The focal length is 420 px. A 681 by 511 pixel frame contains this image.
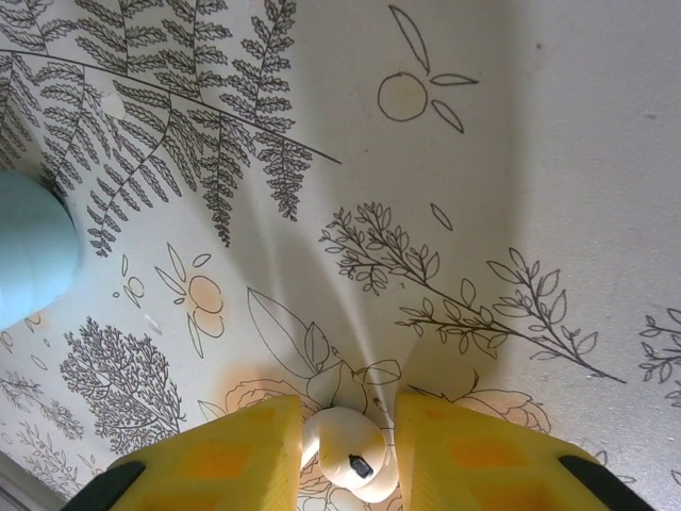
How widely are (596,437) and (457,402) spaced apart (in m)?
0.026

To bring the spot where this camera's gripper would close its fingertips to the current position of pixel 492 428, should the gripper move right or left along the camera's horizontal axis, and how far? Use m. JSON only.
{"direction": "right", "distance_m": 0.025}

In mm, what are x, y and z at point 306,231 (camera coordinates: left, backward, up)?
(8, -86, 5)

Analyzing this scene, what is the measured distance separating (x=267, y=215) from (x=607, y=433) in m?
0.078

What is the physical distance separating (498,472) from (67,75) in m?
0.121

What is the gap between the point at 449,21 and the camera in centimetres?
6.3

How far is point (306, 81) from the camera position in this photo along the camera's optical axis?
7.5cm

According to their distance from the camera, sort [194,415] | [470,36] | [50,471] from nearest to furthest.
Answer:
[470,36] → [194,415] → [50,471]

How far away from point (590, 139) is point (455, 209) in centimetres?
2.2

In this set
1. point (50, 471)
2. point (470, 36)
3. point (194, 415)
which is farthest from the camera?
point (50, 471)

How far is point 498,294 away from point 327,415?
0.162 feet

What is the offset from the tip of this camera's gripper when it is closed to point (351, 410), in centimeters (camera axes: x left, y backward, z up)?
(-0.1, -0.4, -0.1)

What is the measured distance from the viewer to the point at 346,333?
0.091 meters

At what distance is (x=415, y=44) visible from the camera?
0.216ft

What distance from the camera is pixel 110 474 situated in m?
0.061

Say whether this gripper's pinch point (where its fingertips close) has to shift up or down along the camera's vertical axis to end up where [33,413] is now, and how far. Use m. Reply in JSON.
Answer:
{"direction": "down", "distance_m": 0.029}

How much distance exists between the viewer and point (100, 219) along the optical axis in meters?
0.110

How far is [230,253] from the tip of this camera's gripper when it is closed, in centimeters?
4.5

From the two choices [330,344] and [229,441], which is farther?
[330,344]

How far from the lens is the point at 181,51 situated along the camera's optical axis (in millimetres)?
83

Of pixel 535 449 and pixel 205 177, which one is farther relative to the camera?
pixel 205 177

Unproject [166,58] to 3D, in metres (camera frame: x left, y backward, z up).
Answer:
(0.036, -0.085, 0.041)

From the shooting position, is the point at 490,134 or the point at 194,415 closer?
the point at 490,134

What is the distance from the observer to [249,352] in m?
0.105

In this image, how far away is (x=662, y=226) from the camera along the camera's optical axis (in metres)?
0.061

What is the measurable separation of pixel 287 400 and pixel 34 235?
7.7 centimetres

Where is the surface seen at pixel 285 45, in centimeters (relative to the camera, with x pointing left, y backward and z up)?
(1.0, -7.4, 3.8)
